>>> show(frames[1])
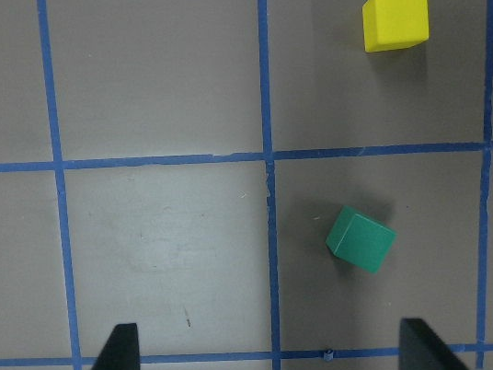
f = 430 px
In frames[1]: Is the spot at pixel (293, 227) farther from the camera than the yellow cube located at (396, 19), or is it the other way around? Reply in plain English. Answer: Of the spot at pixel (293, 227) and the yellow cube located at (396, 19), the one sitting further away is the spot at pixel (293, 227).
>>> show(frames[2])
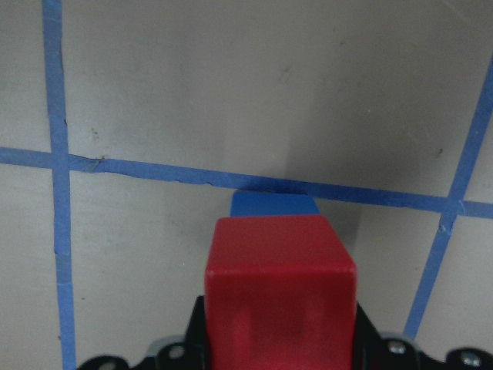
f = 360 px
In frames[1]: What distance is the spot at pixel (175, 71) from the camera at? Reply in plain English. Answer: The estimated depth of the spot at pixel (175, 71) from the camera is 46.7 cm.
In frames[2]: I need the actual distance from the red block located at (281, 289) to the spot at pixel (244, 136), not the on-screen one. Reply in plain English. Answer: The real-world distance between the red block located at (281, 289) and the spot at pixel (244, 136) is approximately 10.5 cm.
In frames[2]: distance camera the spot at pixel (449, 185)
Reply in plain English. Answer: The depth of the spot at pixel (449, 185) is 21.4 cm.
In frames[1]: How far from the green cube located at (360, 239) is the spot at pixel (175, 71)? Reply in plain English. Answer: In the real scene, the spot at pixel (175, 71) and the green cube located at (360, 239) are separated by 26.7 cm, point to point.
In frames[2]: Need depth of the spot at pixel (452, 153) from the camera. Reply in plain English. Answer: The spot at pixel (452, 153) lies at roughly 20.7 cm from the camera.
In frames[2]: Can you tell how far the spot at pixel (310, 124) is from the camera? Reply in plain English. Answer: The distance between the camera and the spot at pixel (310, 124) comes out to 20.1 cm.
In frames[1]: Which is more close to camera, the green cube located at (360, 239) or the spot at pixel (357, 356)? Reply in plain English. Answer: Between the green cube located at (360, 239) and the spot at pixel (357, 356), the one closer to the camera is the green cube located at (360, 239).
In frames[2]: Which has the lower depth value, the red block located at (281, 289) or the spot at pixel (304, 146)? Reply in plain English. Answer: When the red block located at (281, 289) and the spot at pixel (304, 146) are compared by distance to the camera, the closer is the red block located at (281, 289).
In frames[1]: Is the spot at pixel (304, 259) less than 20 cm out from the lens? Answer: Nope.
